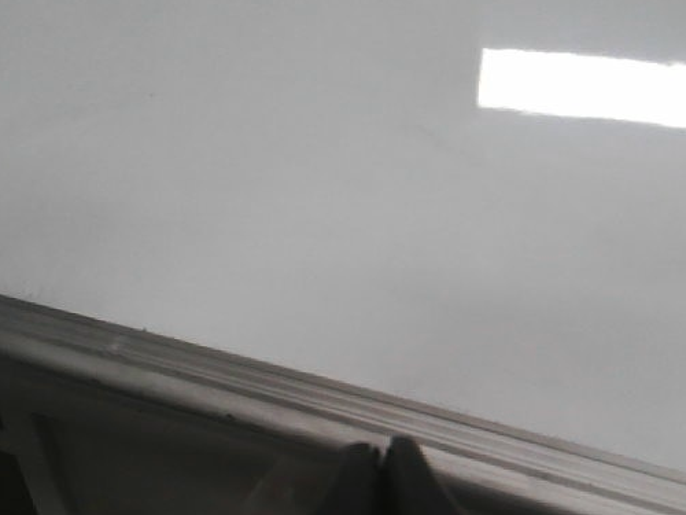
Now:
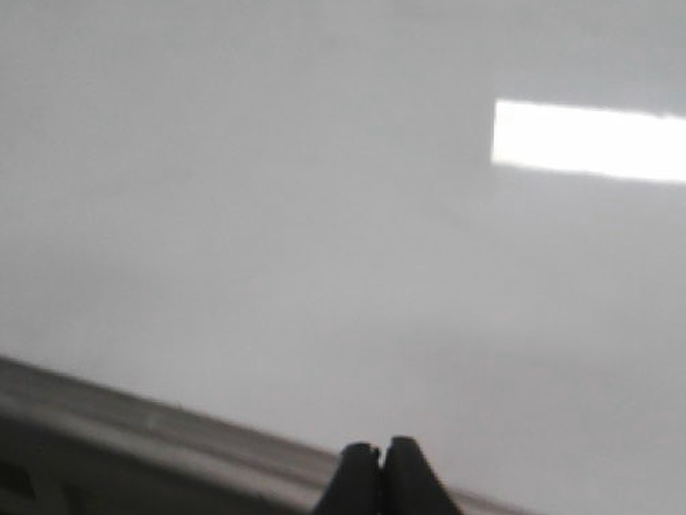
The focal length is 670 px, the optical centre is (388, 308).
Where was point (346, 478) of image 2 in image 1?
on the gripper
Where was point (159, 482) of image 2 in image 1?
[128, 407]
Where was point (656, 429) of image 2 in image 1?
[633, 340]
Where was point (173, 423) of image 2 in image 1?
[138, 346]
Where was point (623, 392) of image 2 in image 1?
[600, 303]
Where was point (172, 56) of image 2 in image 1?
out of view
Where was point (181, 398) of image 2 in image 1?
[146, 321]
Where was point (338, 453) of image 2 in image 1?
[311, 373]
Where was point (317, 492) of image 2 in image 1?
[290, 411]
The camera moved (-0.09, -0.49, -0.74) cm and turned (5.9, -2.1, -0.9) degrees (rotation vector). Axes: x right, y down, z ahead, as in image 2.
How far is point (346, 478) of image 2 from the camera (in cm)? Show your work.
Match in image 1: it moves with the camera, so can't triangulate
Estimated depth ≈ 9.8 cm
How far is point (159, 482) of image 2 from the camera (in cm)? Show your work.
Match in image 1: (128, 407)
Lens distortion: small
Without the rotation = (128, 407) rotated by (-5.9, 2.1, 0.9) degrees = (149, 473)
Disparity in x = 149 - 159 = -10 px
Pixels from centre = 149 - 388 = -239 px
Depth = (focal length * move right - pixels from centre * move ahead) / disparity = (670 * (-0.09) - (-239) * (-0.74)) / (-10) = (-60.3 - 176.86) / (-10) = -237.16 / (-10) = 23.7 cm
